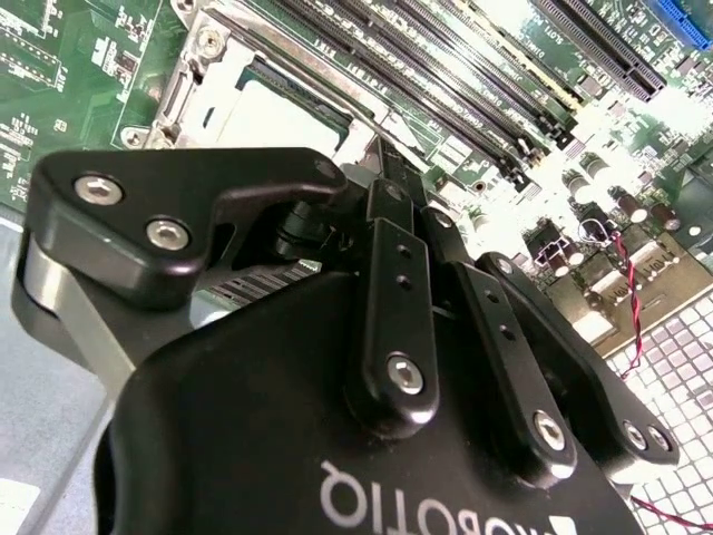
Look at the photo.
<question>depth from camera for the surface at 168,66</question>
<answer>~15.6 centimeters</answer>
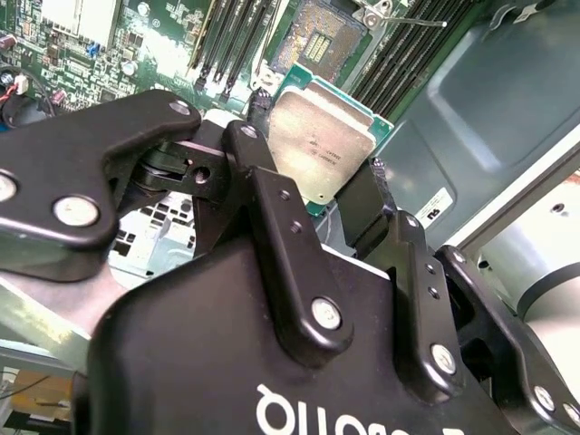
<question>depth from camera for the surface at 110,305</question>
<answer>~6.4 centimeters</answer>
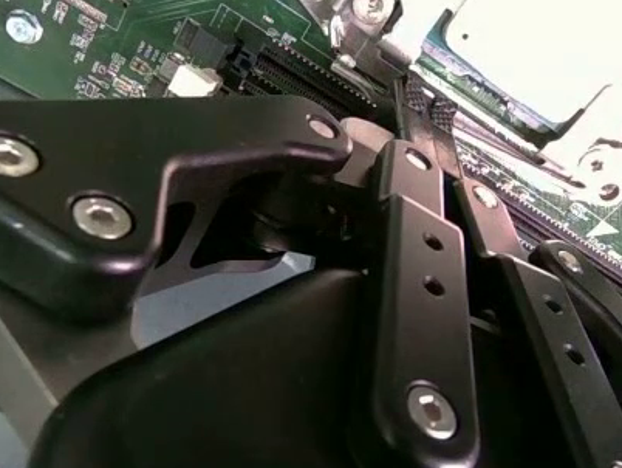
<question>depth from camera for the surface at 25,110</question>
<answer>~8.7 centimeters</answer>
